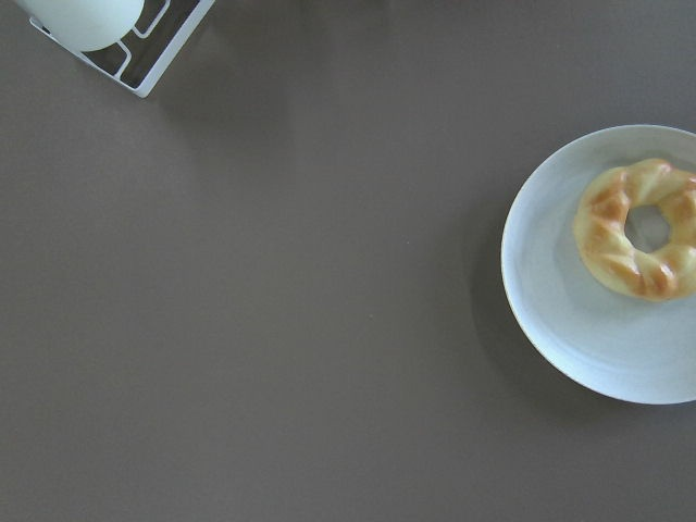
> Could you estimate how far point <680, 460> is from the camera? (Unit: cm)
Approx. 35.6 cm
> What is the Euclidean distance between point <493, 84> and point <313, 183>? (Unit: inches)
Approx. 6.5 in
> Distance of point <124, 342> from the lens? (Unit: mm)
Approx. 410 mm
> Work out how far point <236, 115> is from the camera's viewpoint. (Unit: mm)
Approx. 428 mm
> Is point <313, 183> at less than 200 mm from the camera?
No
